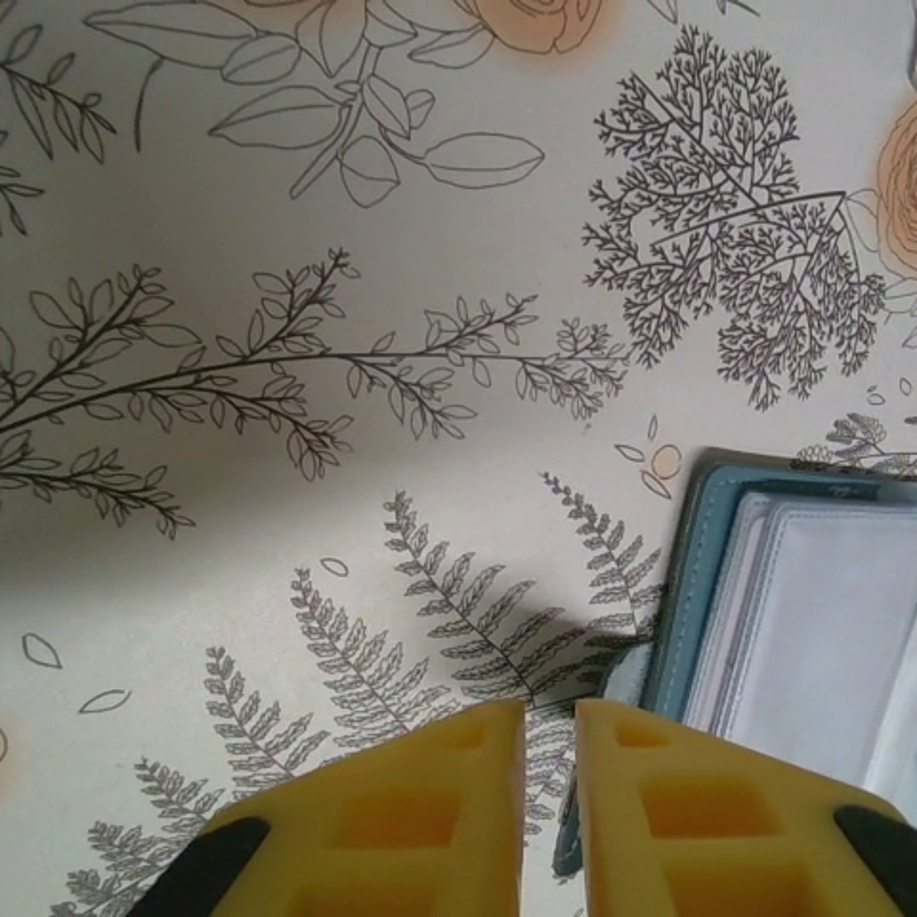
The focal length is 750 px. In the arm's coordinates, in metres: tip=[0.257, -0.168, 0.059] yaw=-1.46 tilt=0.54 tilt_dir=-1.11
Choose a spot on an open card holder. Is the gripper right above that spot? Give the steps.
Open card holder: pixel (875, 660)
Spot straight below the gripper: (422, 592)
Error right in the image ≈ 0.113 m
Error up in the image ≈ -0.043 m
Image right, in the arm's axes = (cos(yaw), sin(yaw)) = (cos(-1.46), sin(-1.46)) = (0.111, -0.994)
Image up, in the arm's axes = (-sin(yaw), cos(yaw)) = (0.994, 0.111)
Move = error right × image right + error up × image up = 0.113 × (0.111, -0.994) + (-0.043) × (0.994, 0.111) = (-0.030, -0.117) m
New position = tip + move = (0.257, -0.168) + (-0.030, -0.117) = (0.227, -0.285) m
Length of the move = √((-0.030)² + (-0.117)²) = 0.121 m
Lined up (within 0.02 m)? 0.121 ≥ 0.02, so no
